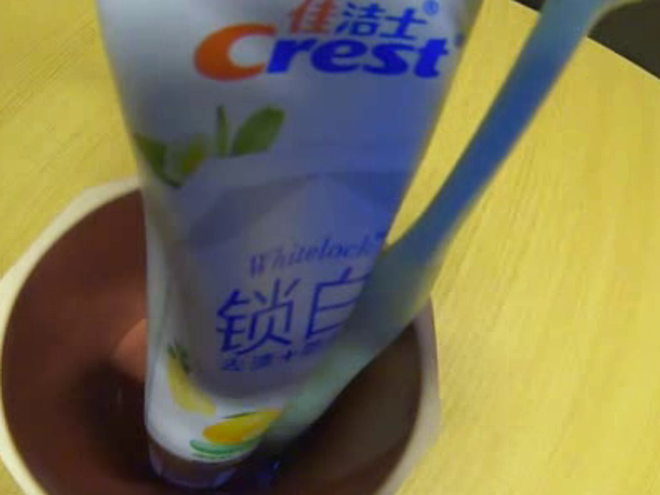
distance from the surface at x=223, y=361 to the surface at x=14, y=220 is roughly 0.198 metres
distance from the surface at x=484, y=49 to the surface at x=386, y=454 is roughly 0.304 metres
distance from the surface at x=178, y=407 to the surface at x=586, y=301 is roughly 0.218 metres
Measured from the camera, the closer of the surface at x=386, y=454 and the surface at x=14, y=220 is the surface at x=386, y=454.
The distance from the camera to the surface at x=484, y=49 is 0.312 metres.
